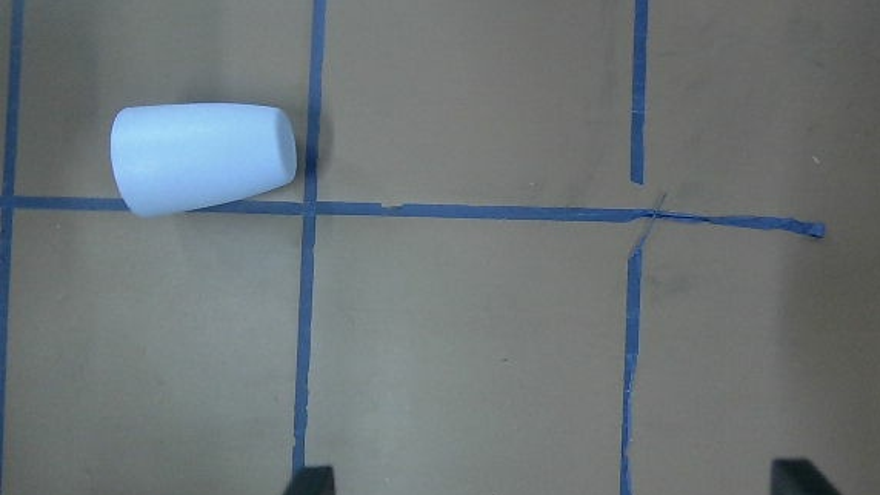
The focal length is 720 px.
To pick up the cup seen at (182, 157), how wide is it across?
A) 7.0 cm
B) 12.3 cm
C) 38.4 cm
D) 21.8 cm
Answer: A
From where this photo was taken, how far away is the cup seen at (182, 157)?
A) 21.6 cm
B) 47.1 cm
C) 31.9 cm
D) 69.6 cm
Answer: B
